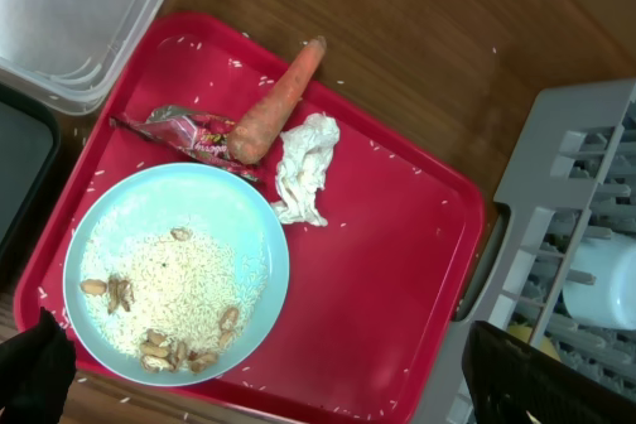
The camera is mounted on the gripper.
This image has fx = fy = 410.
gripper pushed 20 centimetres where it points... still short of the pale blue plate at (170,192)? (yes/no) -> Yes.
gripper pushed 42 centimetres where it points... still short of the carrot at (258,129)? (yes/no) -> No.
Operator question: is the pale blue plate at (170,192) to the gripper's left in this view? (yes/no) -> Yes.
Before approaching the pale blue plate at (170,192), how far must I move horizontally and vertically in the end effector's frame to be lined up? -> Left by 8.1 centimetres, then down by 7.4 centimetres.
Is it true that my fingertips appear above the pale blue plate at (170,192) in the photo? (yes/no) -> No.
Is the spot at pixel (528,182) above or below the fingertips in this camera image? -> Above.
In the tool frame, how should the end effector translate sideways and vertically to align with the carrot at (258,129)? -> Left by 0.8 centimetres, then down by 2.5 centimetres.
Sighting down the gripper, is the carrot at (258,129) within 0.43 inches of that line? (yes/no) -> No.
